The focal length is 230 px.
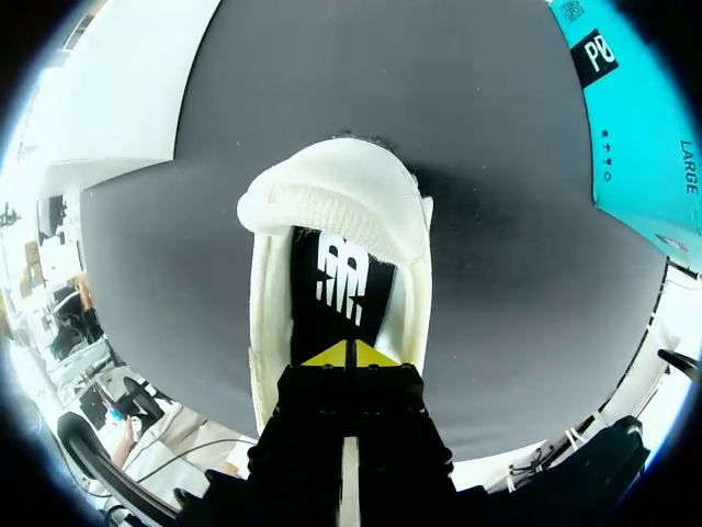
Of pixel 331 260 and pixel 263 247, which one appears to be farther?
pixel 331 260

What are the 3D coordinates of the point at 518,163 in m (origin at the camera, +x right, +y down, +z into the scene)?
(0.126, -0.073, 0.133)

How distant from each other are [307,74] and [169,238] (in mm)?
202

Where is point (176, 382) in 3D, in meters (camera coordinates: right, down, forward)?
(-0.290, 0.202, 0.257)

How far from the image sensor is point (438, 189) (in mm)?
148

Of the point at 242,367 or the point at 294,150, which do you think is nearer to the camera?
the point at 294,150

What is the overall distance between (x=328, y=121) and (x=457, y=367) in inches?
9.13

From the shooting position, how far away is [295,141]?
150mm

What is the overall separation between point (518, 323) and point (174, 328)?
375 mm

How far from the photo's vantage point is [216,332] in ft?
0.671

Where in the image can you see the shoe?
(269, 317)

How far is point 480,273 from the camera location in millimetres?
159

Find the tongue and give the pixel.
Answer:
[329,203]

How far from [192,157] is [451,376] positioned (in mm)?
316

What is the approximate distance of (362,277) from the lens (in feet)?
0.431

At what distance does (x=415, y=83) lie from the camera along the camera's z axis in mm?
129

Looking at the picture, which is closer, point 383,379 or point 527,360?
point 383,379

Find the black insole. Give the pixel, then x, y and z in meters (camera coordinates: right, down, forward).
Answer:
(341, 273), at (-0.006, 0.008, 0.131)

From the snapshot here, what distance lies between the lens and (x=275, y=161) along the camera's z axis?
6.11 inches

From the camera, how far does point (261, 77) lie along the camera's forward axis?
0.137 metres
